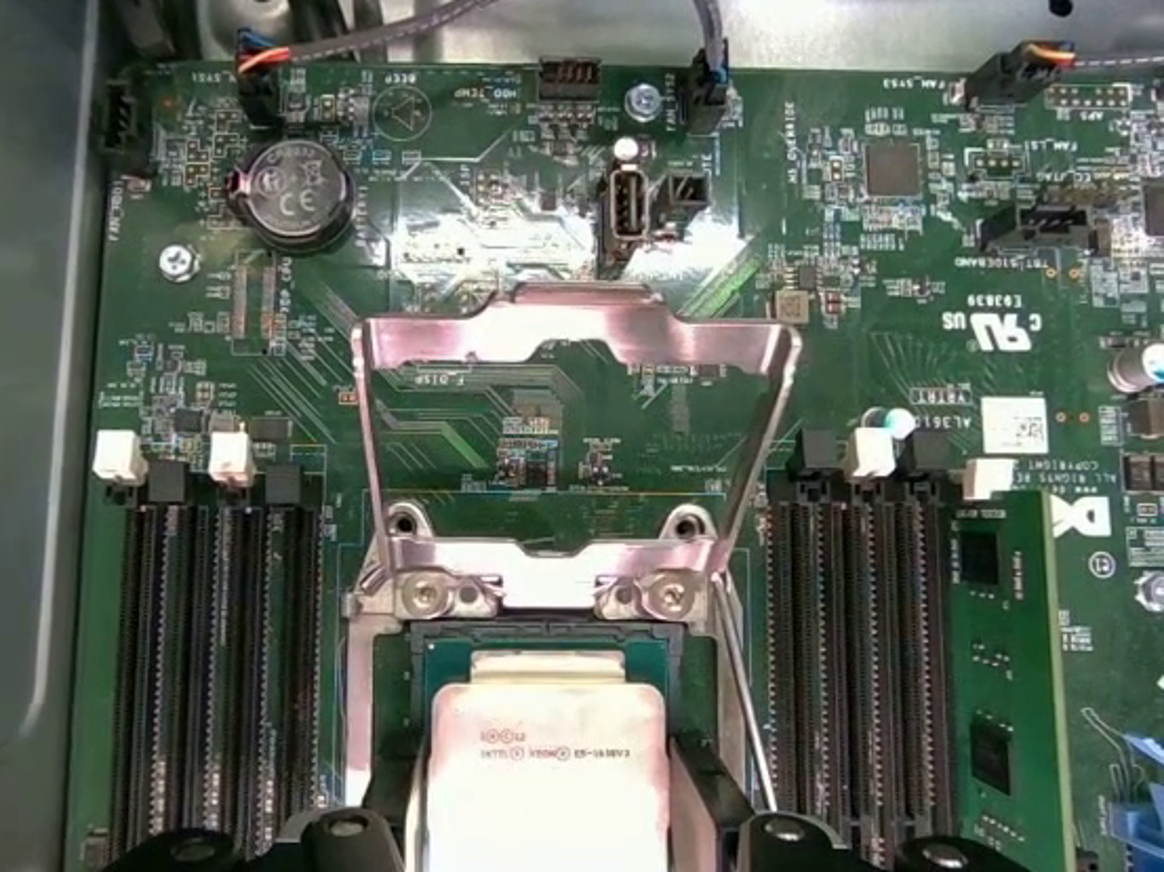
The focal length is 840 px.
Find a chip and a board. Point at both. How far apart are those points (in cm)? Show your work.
Chip: pixel (891, 159), depth ≈ 17.2 cm
Board: pixel (849, 188), depth ≈ 17.2 cm
Offset in the image plane ≈ 1.1 cm
Depth offset = 17.2 - 17.2 = 0.0 cm
Straight-line distance = √(offset in the image plane² + depth offset²) = √(1.1² + 0.0²) = 1.1 cm
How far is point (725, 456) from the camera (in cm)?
16.5
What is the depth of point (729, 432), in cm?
16.6
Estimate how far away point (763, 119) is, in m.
0.174
